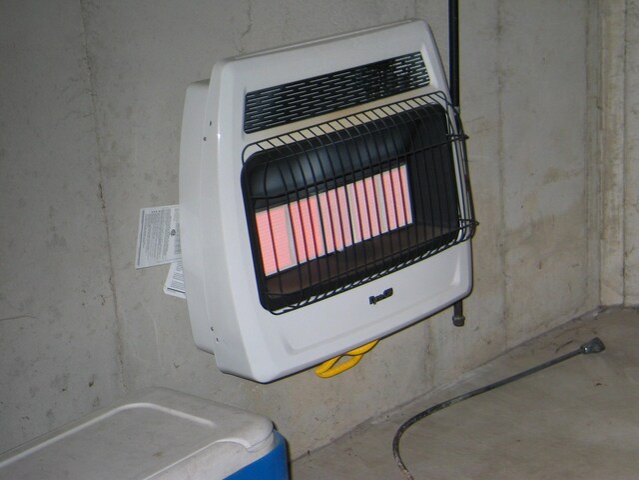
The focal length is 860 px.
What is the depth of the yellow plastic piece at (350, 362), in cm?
202.1
